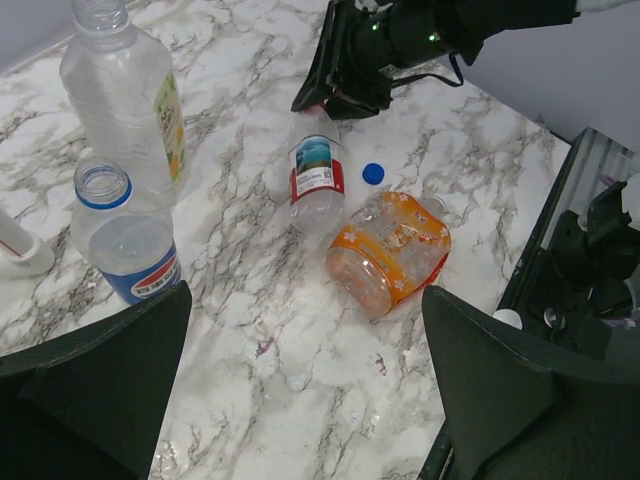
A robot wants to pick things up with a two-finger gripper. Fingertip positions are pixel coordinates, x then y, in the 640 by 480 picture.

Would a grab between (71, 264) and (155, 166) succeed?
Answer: Yes

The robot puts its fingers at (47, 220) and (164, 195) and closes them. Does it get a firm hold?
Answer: Yes

